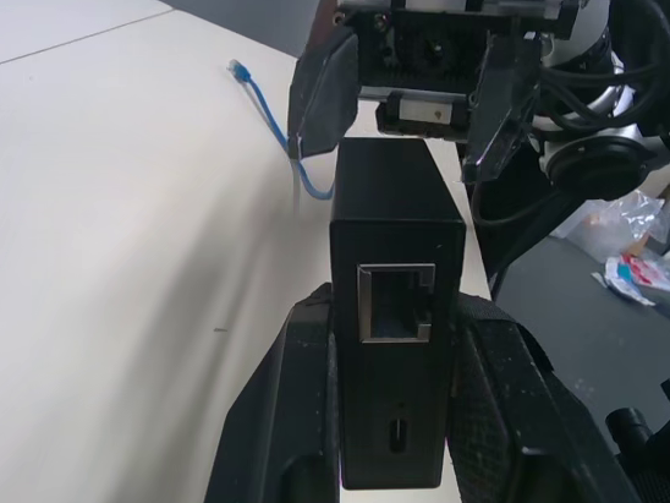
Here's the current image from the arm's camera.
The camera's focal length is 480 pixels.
Could you estimate how far the small black box @ column 394, row 320 is from the camera? Tell me briefly.
Answer:
0.08 meters, roughly.
Find out if the spot at column 411, row 428 is farther than 0.04 meters from the camera
(Y/N)
Answer:
Y
Does the camera see the spot at column 100, row 317 from a shorter distance than the spot at column 448, row 220? (Y/N)
Answer:
N
Tell me the distance between the camera and the spot at column 424, row 227. Tell me briefly.
Answer:
Maybe 0.07 meters.
From the spot at column 43, row 327, how far is the small black box @ column 394, row 320? Tell me briefly.
Answer:
0.17 meters or so.
What distance separates the spot at column 43, row 327 from the camera? Tell me briefly.
Answer:
Close to 0.20 meters.
how much further back is the spot at column 188, row 280 compared to the spot at column 144, row 425
Tell me briefly.
Answer:
Roughly 0.07 meters.
